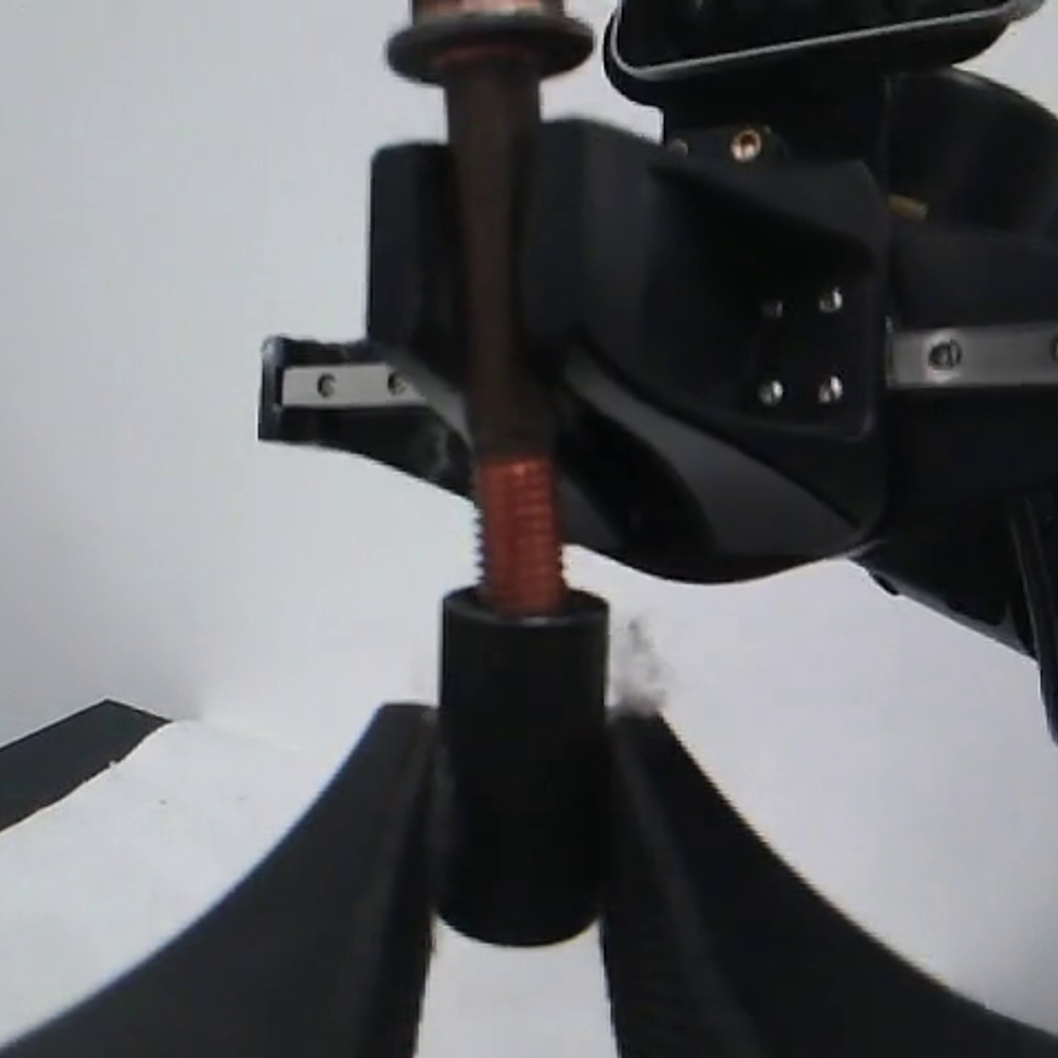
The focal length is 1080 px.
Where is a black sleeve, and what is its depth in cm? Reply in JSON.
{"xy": [527, 761], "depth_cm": 10.3}
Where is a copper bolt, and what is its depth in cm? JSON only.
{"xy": [497, 333], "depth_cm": 10.2}
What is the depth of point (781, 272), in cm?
13.7
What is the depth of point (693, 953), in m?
0.07
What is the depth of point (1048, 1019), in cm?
66.5
